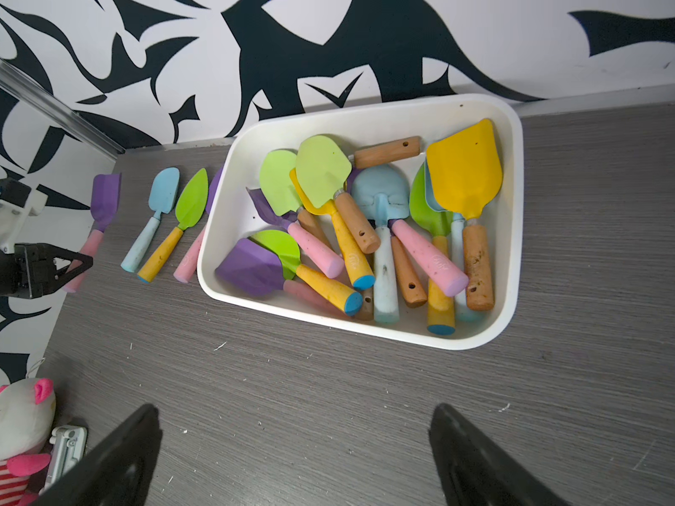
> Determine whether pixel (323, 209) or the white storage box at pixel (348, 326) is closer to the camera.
the white storage box at pixel (348, 326)
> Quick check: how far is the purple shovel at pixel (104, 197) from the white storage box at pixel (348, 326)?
26 in
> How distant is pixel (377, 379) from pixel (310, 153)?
11 in
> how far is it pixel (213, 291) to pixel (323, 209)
7 in
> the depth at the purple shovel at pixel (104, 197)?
23 in
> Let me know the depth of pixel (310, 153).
15 in
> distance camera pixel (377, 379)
13 in
